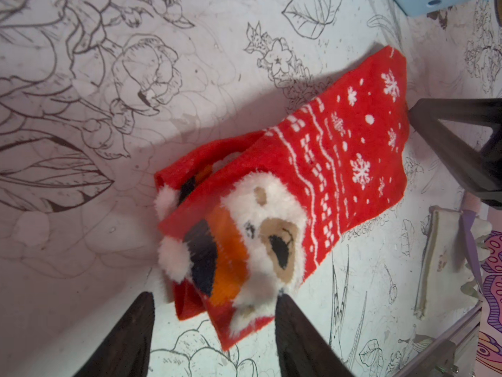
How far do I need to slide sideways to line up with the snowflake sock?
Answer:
Right: 1.6 centimeters
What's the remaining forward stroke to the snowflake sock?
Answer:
About 1.7 centimeters
